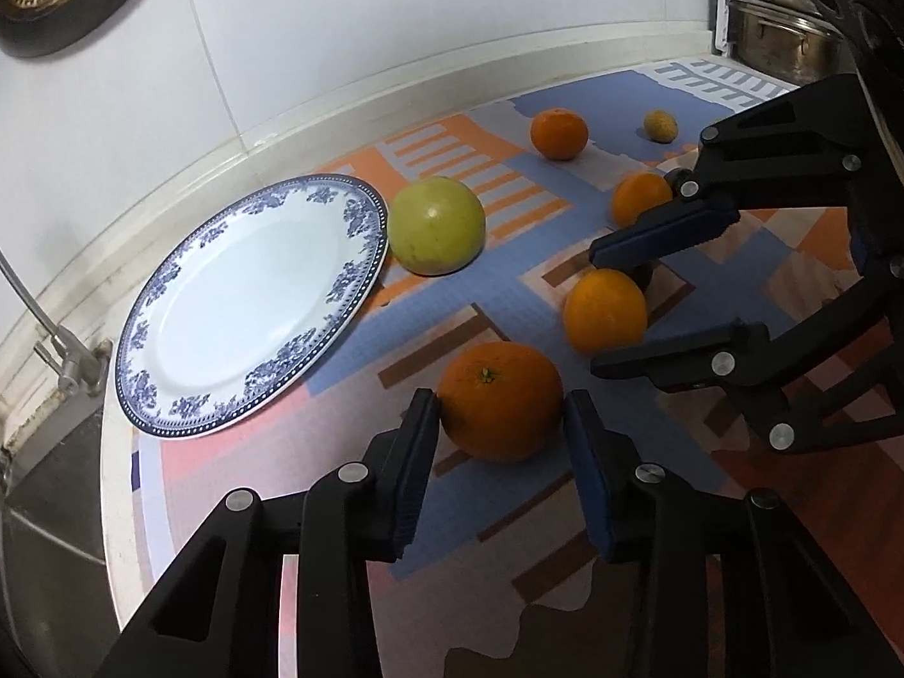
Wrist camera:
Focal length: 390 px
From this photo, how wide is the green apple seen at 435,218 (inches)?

2 in

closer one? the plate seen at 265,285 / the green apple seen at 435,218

the green apple

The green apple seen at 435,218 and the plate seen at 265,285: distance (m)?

0.12 m

